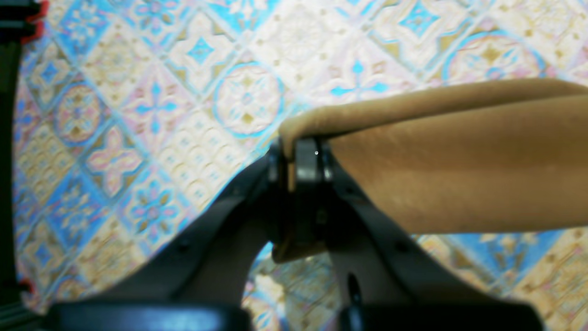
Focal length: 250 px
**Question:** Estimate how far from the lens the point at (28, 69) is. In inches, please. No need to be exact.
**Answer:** Roughly 15 inches.

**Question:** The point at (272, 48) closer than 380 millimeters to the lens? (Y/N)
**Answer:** Y

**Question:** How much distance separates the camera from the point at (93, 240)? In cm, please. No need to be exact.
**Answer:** The point at (93, 240) sits about 33 centimeters away.

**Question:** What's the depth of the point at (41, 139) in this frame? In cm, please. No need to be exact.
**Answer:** It's 37 centimeters away.

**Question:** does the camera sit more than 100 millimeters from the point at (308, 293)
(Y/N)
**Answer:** Y

